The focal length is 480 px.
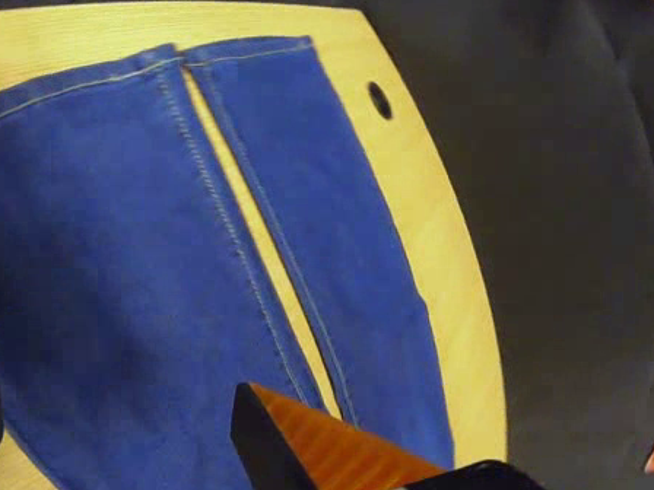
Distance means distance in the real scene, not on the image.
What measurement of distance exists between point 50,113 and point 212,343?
16.3cm

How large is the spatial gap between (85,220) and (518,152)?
24.40 inches

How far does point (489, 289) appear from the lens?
30.43 inches

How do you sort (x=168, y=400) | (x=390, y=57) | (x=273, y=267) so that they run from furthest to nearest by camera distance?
(x=390, y=57) → (x=273, y=267) → (x=168, y=400)

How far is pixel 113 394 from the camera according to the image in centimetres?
18.9

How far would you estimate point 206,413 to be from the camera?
0.234 meters

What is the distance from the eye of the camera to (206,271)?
25.4 centimetres

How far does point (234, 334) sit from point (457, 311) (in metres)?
0.449

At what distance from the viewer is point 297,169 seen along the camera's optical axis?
355 millimetres

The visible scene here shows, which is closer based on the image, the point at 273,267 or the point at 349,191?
the point at 273,267

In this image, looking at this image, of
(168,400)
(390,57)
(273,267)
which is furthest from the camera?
(390,57)

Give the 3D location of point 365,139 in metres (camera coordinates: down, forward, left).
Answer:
(-0.128, 0.511, -0.048)

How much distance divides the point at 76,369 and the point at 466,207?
0.662 m

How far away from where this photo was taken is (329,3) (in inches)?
25.57

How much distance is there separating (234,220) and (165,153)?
65 mm

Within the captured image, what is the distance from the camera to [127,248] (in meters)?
0.211

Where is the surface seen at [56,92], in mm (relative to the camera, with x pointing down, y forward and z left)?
(-86, 188, 128)

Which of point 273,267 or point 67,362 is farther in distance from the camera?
point 273,267

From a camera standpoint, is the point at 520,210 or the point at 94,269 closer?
the point at 94,269

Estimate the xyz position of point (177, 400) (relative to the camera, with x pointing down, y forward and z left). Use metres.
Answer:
(0.092, 0.220, 0.070)

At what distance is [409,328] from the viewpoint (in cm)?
47.1

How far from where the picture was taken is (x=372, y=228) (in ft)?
1.450

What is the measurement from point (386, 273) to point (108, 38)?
0.329m
